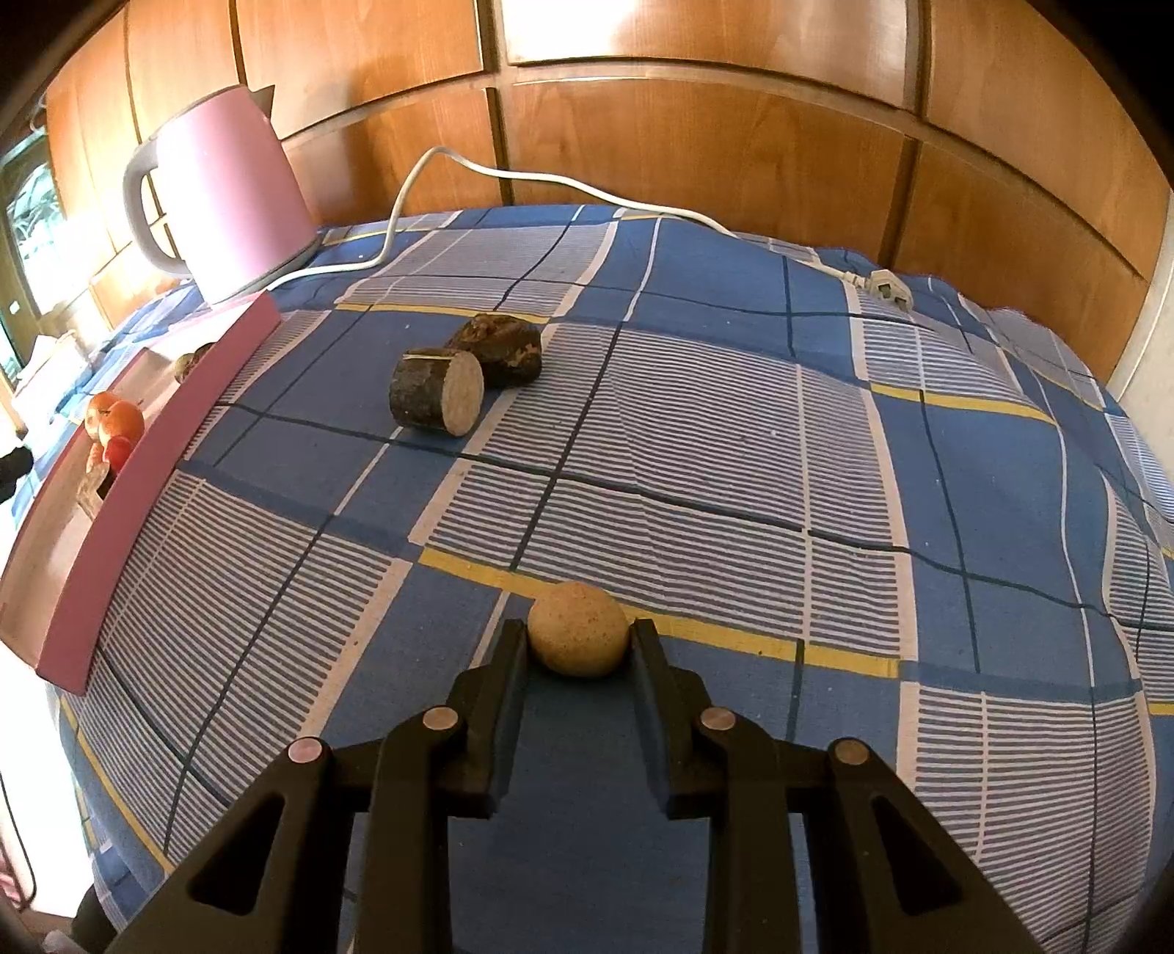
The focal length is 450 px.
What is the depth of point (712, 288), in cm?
25.3
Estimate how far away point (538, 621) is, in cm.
11.2
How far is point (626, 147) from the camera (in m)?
0.32
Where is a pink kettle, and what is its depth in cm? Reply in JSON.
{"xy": [254, 203], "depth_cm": 27.1}
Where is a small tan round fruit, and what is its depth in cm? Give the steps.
Location: (577, 624)
Opposite edges: (527, 627), (628, 631)
Size in pixels = √((628 − 527)² + (631 − 627)²) = 101 px
True size ≈ 2.6 cm
Depth = focal length × true size ÷ size in pixels = 450 × 2.6 ÷ 101 = 11.6 cm
